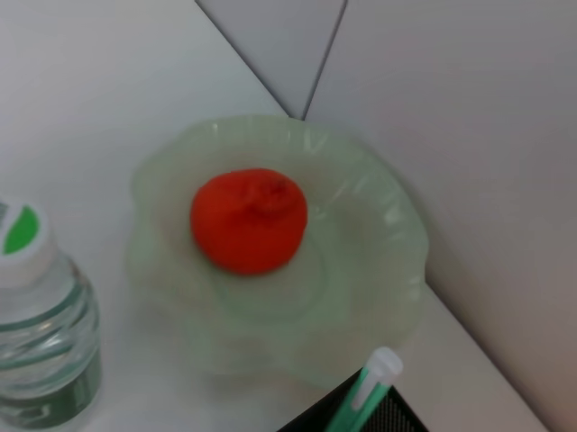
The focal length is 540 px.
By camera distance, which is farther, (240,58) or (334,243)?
(240,58)

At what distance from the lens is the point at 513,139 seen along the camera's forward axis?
0.350m

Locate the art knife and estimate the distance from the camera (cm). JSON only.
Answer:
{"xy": [370, 388], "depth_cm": 26.4}

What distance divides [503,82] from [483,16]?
0.137 ft

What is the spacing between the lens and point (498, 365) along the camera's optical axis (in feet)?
1.407

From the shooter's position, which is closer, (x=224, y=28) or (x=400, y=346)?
(x=400, y=346)

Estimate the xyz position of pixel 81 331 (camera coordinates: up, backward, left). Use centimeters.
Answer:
(-5.1, -24.3, 9.4)

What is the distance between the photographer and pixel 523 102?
13.21 inches

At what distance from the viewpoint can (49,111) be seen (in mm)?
458

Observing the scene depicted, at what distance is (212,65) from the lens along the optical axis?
0.539 m

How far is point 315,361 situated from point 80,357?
0.174 metres

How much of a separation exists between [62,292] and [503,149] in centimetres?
27.7

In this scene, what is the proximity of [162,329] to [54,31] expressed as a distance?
12.49 inches

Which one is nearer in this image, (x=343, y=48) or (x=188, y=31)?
(x=343, y=48)

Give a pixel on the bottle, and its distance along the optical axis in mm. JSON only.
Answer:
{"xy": [36, 307], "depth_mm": 217}

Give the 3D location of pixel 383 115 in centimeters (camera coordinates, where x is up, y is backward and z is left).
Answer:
(8.1, -43.6, -7.1)

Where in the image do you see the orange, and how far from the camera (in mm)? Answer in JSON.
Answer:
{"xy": [250, 219], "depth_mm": 376}

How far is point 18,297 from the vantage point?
0.688 ft

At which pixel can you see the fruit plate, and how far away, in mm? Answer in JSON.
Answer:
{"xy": [379, 271], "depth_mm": 418}

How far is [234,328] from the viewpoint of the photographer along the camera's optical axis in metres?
0.383

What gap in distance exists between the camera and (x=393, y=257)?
414mm
